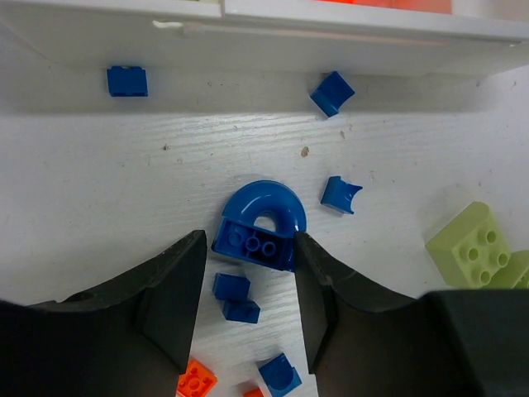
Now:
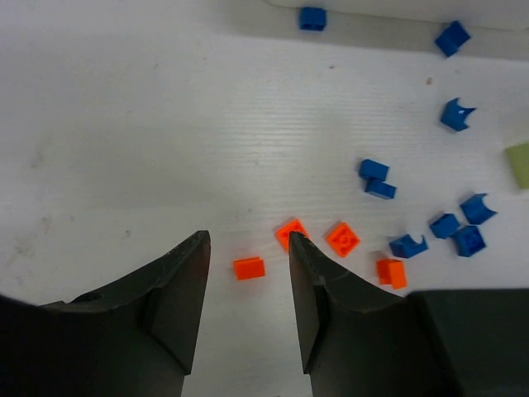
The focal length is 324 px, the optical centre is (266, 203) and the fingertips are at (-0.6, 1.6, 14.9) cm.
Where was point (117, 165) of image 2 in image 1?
out of view
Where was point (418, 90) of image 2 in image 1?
[290, 165]
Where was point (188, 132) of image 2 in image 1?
out of view
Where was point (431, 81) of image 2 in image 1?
[308, 151]
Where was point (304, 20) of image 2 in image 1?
[112, 87]
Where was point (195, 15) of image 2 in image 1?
out of view
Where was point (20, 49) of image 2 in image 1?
out of view
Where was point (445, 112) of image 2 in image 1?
[326, 191]
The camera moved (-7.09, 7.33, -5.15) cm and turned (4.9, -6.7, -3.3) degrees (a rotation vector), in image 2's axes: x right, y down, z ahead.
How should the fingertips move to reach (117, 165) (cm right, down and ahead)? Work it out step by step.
Match in image 1: out of view, so can't triangulate
Estimated depth ≈ 18.4 cm
Right of the camera = (x − centre x) × depth / focal length = (117 − 266) × 18.4 / 324 = -8.5 cm
Down from the camera = (y − centre y) × depth / focal length = (165 − 203) × 18.4 / 324 = -2.2 cm
Offset = (right, down, depth) − fingertips = (-8.5, -2.2, 18.4) − (-0.6, 1.6, 14.9) = (-7.9, -3.8, 3.5) cm
If I closed now, would that point be between the fingertips? no
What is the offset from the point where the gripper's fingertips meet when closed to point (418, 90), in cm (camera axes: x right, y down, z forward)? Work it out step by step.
Match in image 1: (290, 165)
Lens distortion: small
With the camera's turn undone = (290, 165) rotated by (-4.9, 6.7, 3.3) degrees = (330, 195)
Disparity in y = 195 − 90 = 105 px
Pixels from centre = 195 − 203 = -8 px
Depth = (focal length × move down − pixels from centre × move ahead) / disparity = (324 × 7.33 − (-8) × (-5.15)) / 105 = (2374.92 − 41.2) / 105 = 2333.72 / 105 = 22.2 cm
Right of the camera = (x − centre x) × depth / focal length = (418 − 266) × 22.2 / 324 = 10.4 cm
Down from the camera = (y − centre y) × depth / focal length = (90 − 203) × 22.2 / 324 = -7.7 cm
Offset = (right, down, depth) − fingertips = (10.4, -7.7, 22.2) − (-0.6, 1.6, 14.9) = (11.0, -9.3, 7.3) cm
If I closed now, would that point be between the fingertips? no
